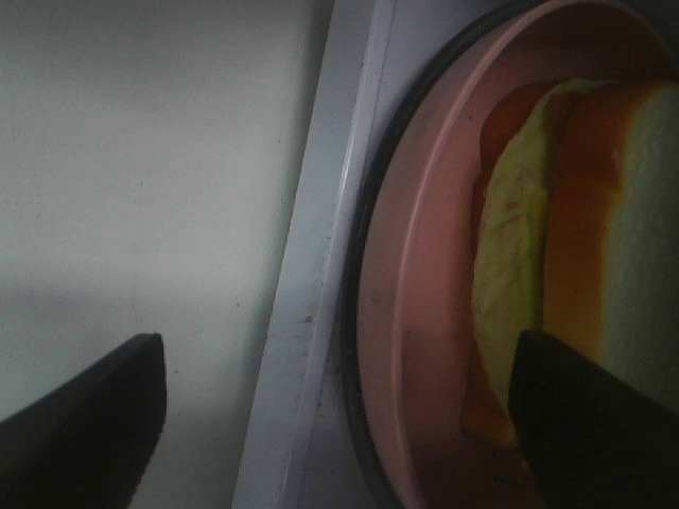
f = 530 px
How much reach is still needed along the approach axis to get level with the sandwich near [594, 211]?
The sandwich near [594, 211] is 0.049 metres ahead.
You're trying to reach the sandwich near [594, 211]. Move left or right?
Right, I think.
